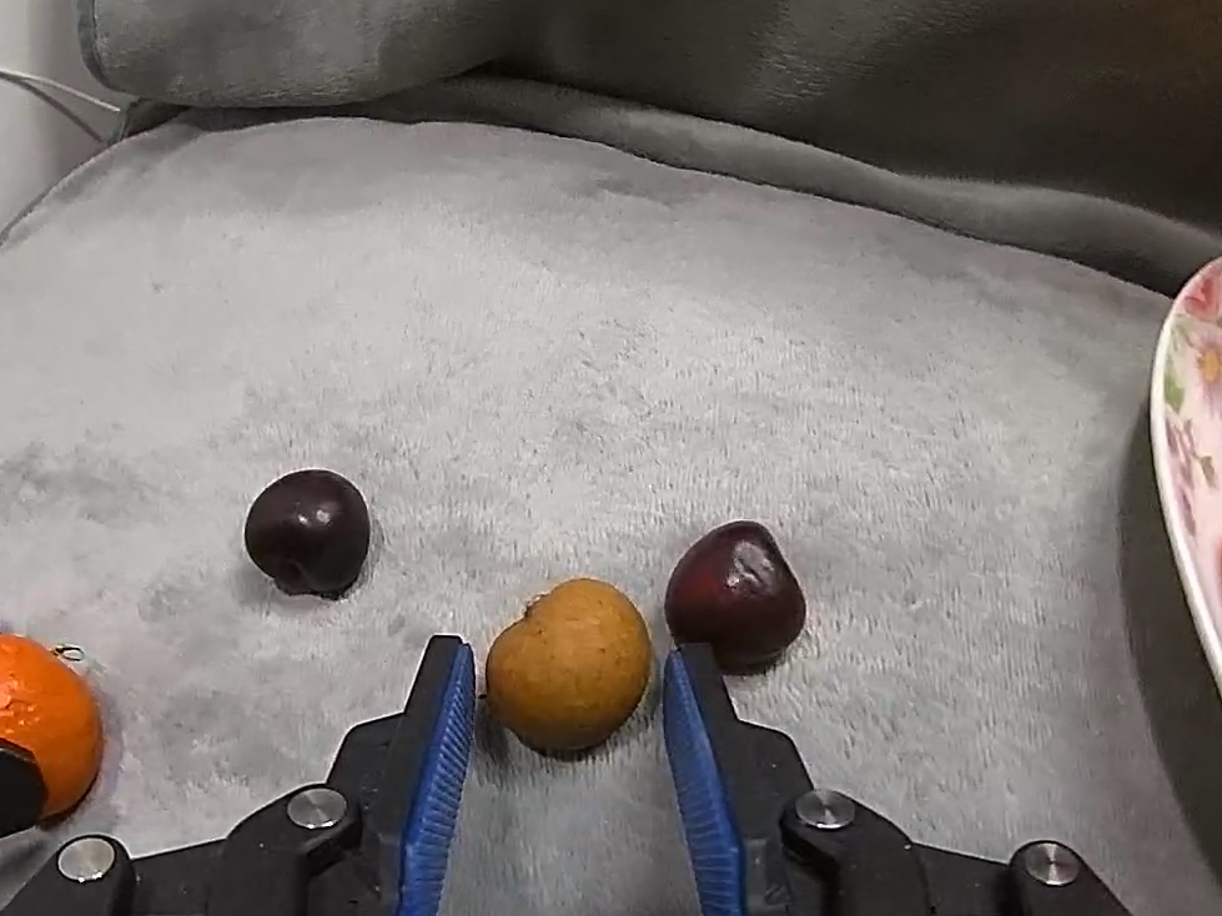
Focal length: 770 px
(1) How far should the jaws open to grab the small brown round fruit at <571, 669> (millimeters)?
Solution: It measures about 27 millimeters.
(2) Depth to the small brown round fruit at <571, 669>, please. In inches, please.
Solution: Depth: 4.3 inches.
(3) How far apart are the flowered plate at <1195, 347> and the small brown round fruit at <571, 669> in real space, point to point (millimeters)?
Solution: About 138 millimeters, straight-line.
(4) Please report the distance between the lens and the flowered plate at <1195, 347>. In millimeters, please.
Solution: 115 millimeters, roughly.
